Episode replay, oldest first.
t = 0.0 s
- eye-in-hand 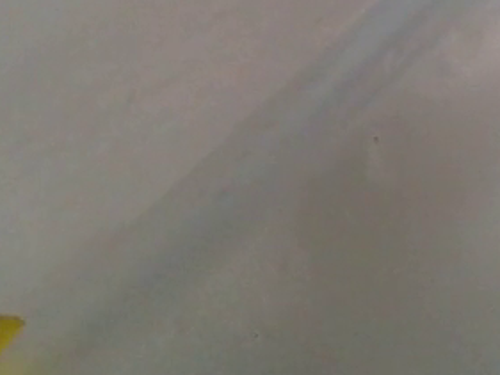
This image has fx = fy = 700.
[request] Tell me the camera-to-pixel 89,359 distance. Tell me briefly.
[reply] Roughly 13.2 cm.
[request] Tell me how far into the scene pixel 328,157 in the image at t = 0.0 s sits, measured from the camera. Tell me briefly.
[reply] Around 12.6 cm.
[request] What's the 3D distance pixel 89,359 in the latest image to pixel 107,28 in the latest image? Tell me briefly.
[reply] About 5.9 cm, straight-line.
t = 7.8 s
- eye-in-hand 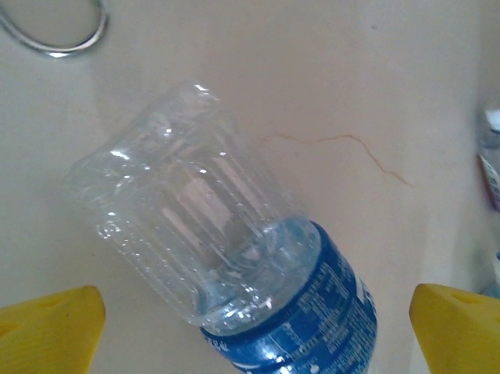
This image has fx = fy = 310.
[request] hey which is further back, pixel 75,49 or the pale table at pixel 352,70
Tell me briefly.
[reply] The pale table at pixel 352,70 is the more distant one.
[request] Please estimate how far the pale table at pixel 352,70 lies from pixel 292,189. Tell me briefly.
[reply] They're about 8.9 cm apart.
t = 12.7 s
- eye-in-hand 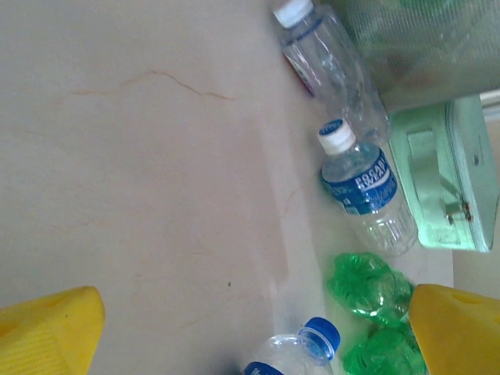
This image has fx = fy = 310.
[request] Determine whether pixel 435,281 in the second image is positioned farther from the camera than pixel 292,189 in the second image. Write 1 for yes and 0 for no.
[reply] 1
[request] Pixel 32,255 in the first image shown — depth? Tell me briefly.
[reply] Depth: 13.4 cm.
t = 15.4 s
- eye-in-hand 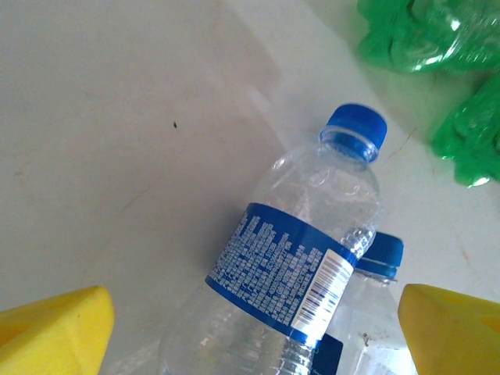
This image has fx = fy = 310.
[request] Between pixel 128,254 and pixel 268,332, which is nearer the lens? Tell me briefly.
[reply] Pretty sure it's pixel 268,332.
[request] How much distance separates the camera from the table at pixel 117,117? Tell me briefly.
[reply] Looks like 14.4 cm.
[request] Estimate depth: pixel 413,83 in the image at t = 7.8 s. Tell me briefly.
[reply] About 22.4 cm.
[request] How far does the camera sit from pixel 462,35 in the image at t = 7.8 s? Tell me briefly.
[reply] Depth: 25.4 cm.
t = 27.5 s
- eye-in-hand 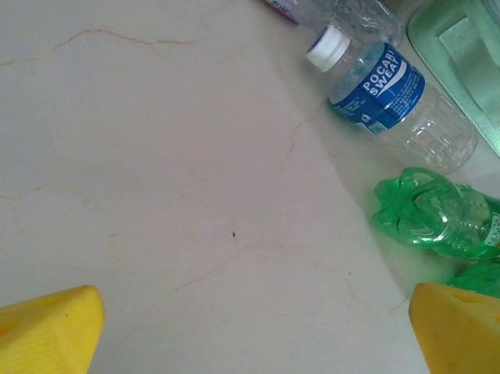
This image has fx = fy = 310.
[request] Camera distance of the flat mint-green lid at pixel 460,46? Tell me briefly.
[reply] I'd estimate 34.8 cm.
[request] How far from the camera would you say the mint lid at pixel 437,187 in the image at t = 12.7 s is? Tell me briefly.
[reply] It's 43.0 cm away.
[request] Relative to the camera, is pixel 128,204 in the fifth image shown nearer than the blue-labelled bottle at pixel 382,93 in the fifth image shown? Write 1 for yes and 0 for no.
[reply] 1
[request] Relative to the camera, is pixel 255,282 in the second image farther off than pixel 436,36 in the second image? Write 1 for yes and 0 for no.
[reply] 0
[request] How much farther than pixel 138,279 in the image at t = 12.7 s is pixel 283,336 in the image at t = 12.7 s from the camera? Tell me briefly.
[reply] Roughly 5.9 cm farther from the camera.
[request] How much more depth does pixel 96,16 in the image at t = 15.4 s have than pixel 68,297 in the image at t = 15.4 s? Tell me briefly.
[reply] It's 5.6 cm farther away.
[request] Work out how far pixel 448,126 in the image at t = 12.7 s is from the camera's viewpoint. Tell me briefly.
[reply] Its depth is about 39.9 cm.
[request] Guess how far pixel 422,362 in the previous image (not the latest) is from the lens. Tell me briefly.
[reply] That's 8.2 cm.
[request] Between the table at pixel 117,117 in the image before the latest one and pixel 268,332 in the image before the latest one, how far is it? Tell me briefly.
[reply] My estimate is 11.5 cm.
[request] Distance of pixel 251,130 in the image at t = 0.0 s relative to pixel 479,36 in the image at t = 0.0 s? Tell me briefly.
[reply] Roughly 4.5 cm in a straight line.
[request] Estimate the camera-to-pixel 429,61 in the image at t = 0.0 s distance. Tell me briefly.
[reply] That's 12.2 cm.
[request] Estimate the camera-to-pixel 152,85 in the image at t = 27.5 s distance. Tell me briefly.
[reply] It's 19.8 cm away.
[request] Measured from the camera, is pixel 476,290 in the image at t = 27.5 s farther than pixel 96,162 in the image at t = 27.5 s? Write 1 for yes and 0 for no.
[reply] 1
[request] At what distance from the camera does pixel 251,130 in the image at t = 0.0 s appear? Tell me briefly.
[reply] About 12.7 cm.
